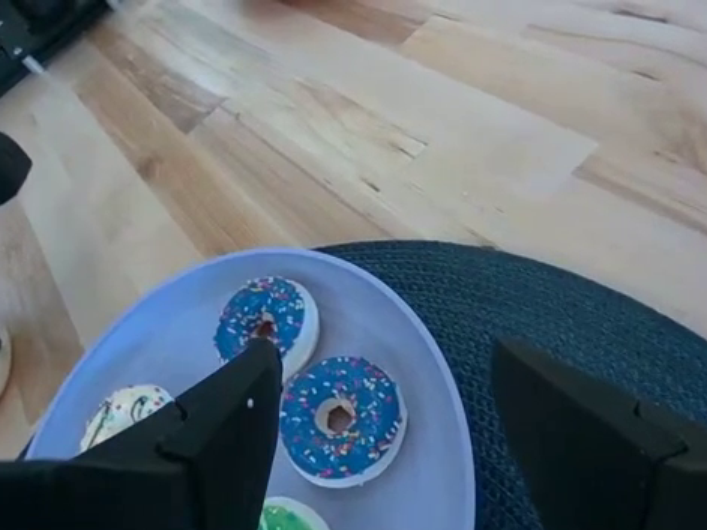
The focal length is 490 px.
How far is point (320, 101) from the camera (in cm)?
31.0
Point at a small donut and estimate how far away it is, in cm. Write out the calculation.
Position in the image: (137, 400)
Endpoints: (84, 431), (160, 387)
Apparent span = √((160 − 84)² + (431 − 387)²) = 88 px
Actual span ≈ 3.9 cm
Depth = focal length × actual span ÷ apparent span = 490 × 3.9 ÷ 88 = 21.7 cm
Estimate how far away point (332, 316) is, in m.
0.215
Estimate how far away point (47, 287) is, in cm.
31.8
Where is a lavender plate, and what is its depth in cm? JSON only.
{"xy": [153, 350], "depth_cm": 24.0}
